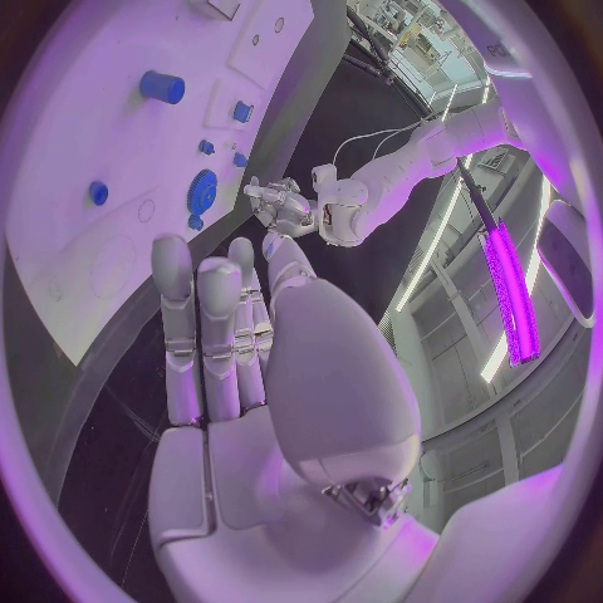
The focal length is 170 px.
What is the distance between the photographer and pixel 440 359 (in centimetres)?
212.9

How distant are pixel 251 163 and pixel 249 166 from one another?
1.2cm

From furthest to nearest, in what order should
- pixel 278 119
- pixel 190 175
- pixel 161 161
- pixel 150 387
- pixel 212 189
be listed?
pixel 150 387, pixel 278 119, pixel 212 189, pixel 190 175, pixel 161 161

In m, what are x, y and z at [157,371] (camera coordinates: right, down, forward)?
(-0.586, 0.239, 0.557)

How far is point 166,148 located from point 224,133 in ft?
0.358

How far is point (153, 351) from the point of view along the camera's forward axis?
57.9 centimetres

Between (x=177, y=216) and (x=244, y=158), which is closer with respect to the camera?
(x=177, y=216)

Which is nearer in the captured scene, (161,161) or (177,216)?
(161,161)

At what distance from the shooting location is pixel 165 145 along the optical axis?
11.4 cm

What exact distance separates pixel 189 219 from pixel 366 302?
1.307 meters

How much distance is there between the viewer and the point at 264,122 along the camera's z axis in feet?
0.904

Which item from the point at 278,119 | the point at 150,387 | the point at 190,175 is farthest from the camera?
the point at 150,387

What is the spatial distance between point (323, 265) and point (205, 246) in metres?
0.964

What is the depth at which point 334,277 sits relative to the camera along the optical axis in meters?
1.239

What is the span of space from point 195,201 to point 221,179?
87 mm

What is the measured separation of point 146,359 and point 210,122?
29.91 inches

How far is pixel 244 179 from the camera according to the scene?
13.97 inches

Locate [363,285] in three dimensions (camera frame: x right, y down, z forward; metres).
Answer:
(0.528, -0.096, 1.247)

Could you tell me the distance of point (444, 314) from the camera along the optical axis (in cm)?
211.2

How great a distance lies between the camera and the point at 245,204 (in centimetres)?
45.6

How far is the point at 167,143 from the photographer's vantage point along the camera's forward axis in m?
0.116

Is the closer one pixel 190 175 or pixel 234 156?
pixel 190 175

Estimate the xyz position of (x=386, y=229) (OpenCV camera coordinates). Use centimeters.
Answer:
(65.8, -41.8, 108.3)
